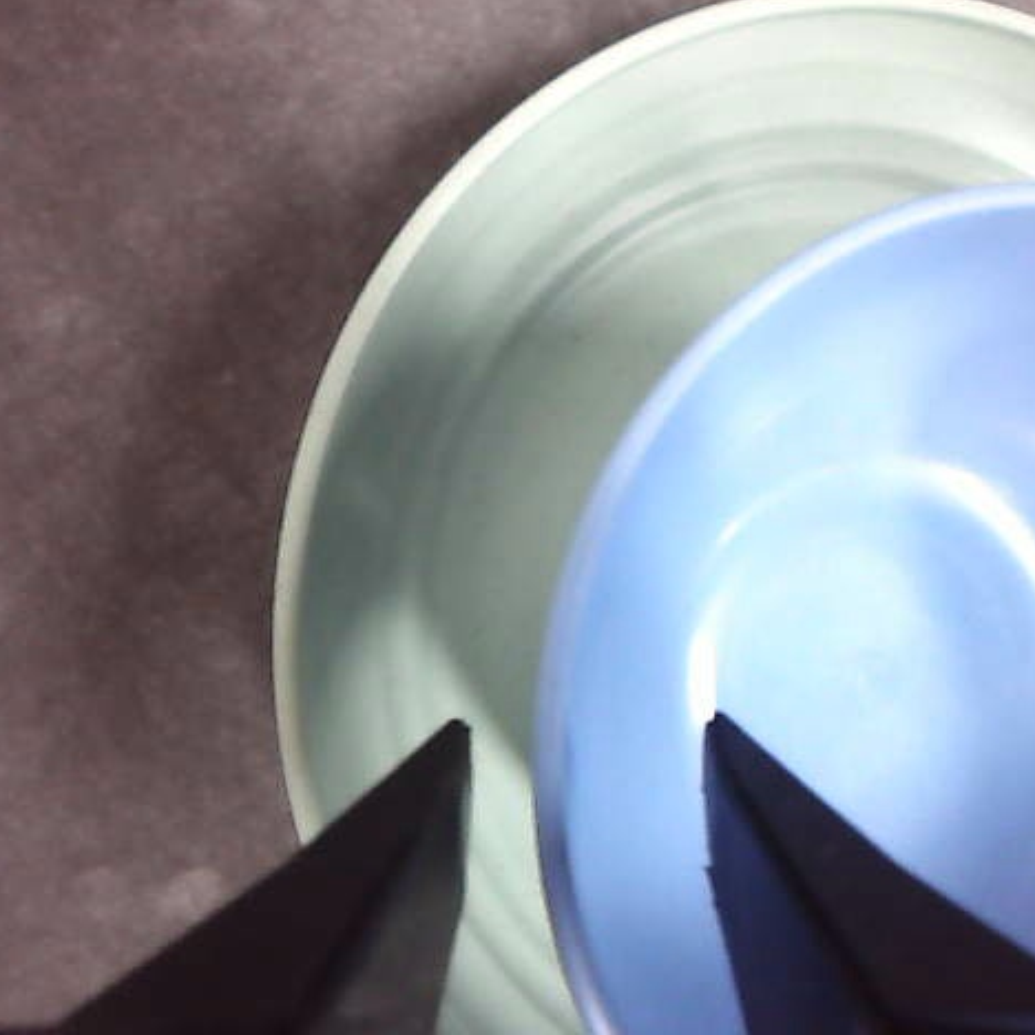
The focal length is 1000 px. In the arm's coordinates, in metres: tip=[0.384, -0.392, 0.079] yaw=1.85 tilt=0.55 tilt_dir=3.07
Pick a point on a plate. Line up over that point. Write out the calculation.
Plate: at (755, 122)
Where the gripper would land: (592, 744)
Offset right in the picture ≈ 0.031 m
Offset up in the picture ≈ 0.097 m
Picture right, in the arm's axes = (cos(yaw), sin(yaw)) = (cos(1.85), sin(1.85)) = (-0.276, 0.961)
Picture up, in the arm's axes = (-sin(yaw), cos(yaw)) = (-0.961, -0.276)
Move = offset right · picture right + offset up · picture up = 0.031 · (-0.276, 0.961) + 0.097 · (-0.961, -0.276) = (-0.102, 0.003) m
Target = tip + move = (0.384, -0.392) + (-0.102, 0.003) = (0.282, -0.389) m
Length of the move = √((-0.102)² + 0.003²) = 0.102 m
Lined up before the move (within 0.02 m)? 0.102 ≥ 0.02, so no
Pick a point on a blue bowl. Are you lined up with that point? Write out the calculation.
Blue bowl: at (941, 516)
Where the gripper would land: (592, 744)
Offset right in the picture ≈ 0.065 m
Offset up in the picture ≈ 0.034 m
Picture right, in the arm's axes = (cos(yaw), sin(yaw)) = (cos(1.85), sin(1.85)) = (-0.276, 0.961)
Picture up, in the arm's axes = (-sin(yaw), cos(yaw)) = (-0.961, -0.276)
Move = offset right · picture right + offset up · picture up = 0.065 · (-0.276, 0.961) + 0.034 · (-0.961, -0.276) = (-0.051, 0.053) m
Target = tip + move = (0.384, -0.392) + (-0.051, 0.053) = (0.333, -0.339) m
Length of the move = √((-0.051)² + 0.053²) = 0.074 m
Lined up (within 0.02 m)? 0.074 ≥ 0.02, so no
